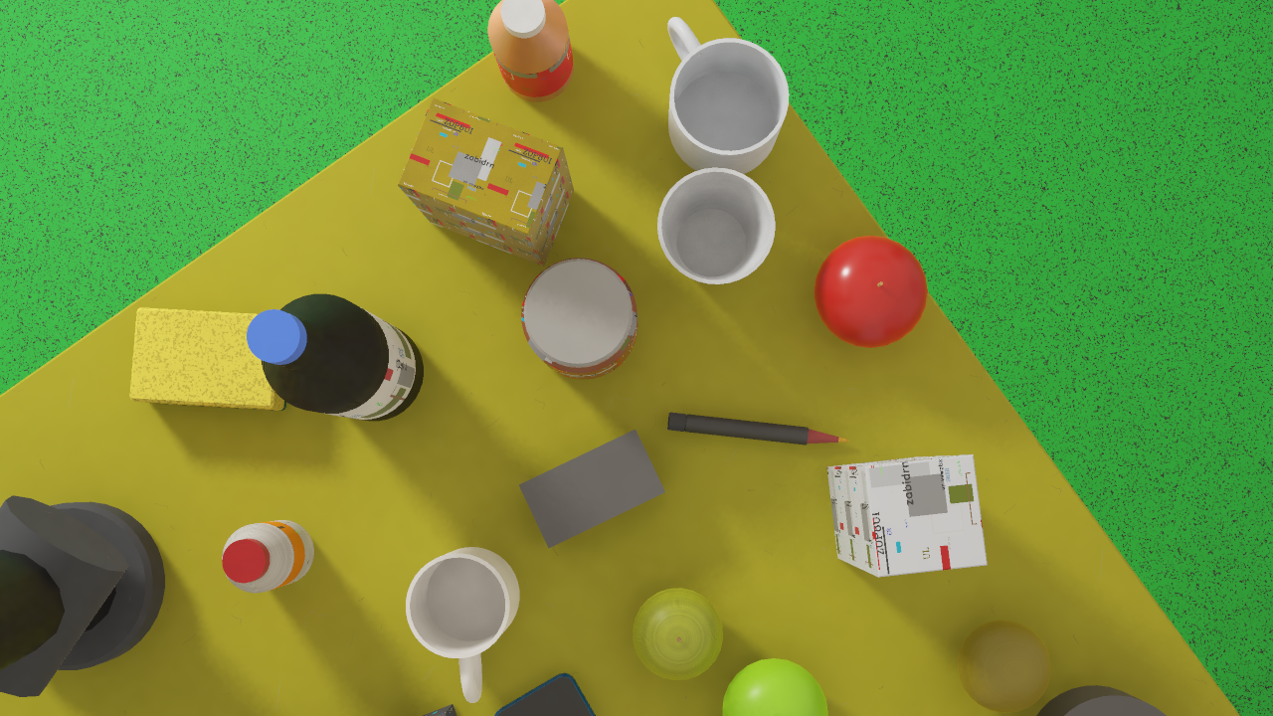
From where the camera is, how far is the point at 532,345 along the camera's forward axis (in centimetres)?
102.4

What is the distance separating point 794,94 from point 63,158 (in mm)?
982

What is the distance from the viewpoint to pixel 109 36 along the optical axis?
1932mm

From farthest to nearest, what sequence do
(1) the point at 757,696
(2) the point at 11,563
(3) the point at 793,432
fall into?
(3) the point at 793,432 > (1) the point at 757,696 > (2) the point at 11,563

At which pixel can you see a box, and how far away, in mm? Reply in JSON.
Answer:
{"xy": [908, 514], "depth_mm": 902}

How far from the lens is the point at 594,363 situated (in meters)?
1.01

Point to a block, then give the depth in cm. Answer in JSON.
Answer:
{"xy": [592, 488], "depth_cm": 105.3}

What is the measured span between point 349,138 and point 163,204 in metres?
0.26

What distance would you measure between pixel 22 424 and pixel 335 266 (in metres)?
0.27

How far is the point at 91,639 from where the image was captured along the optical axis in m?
1.05

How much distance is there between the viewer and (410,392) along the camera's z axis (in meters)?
1.07

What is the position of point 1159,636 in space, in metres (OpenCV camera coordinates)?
(0.395, 0.211, 1.085)

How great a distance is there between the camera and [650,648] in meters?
1.03

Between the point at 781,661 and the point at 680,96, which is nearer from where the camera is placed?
the point at 781,661

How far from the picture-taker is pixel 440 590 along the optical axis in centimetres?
108.7

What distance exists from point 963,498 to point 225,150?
1.32 metres

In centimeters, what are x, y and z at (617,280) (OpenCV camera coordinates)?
(-1.4, -5.4, 100.9)

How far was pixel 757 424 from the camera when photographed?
1088 millimetres

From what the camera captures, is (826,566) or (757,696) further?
(826,566)
